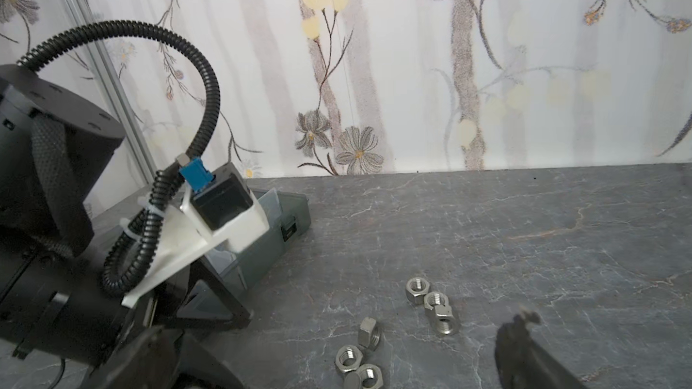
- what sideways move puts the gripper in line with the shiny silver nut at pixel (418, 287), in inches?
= right 4.0
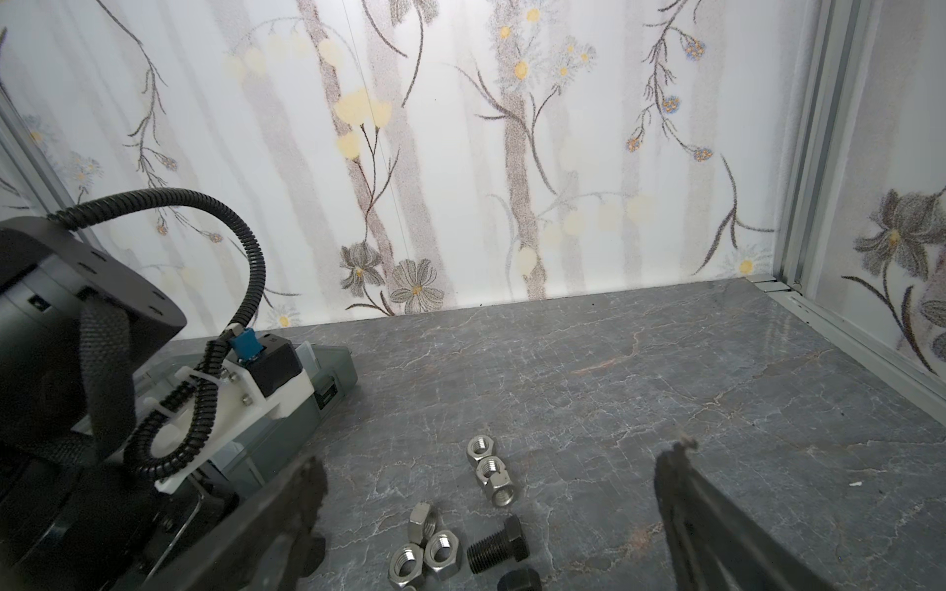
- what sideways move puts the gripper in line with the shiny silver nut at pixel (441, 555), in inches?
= left 1.2
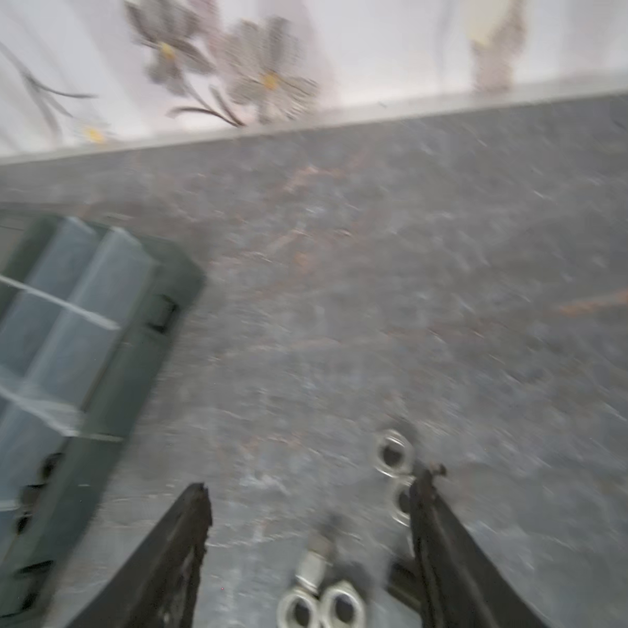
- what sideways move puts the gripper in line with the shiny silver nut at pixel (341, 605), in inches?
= right 0.9
